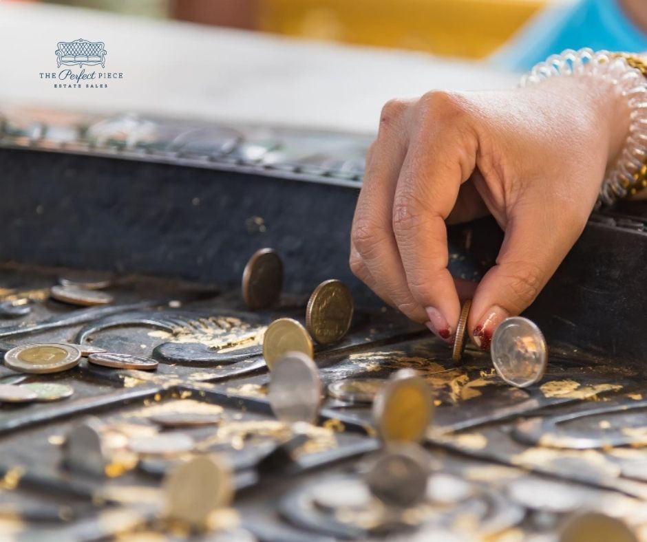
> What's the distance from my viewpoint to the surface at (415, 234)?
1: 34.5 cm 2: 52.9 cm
2
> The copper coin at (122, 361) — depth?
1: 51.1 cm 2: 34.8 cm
1
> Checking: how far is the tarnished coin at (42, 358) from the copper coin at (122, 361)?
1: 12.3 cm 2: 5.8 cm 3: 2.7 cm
3
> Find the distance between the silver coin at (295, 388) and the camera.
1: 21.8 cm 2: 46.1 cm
2
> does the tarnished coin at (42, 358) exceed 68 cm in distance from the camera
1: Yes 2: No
2
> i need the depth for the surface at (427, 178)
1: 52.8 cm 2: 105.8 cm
1
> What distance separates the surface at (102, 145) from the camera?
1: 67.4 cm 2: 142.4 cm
1
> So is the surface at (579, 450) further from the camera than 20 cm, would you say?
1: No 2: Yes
2
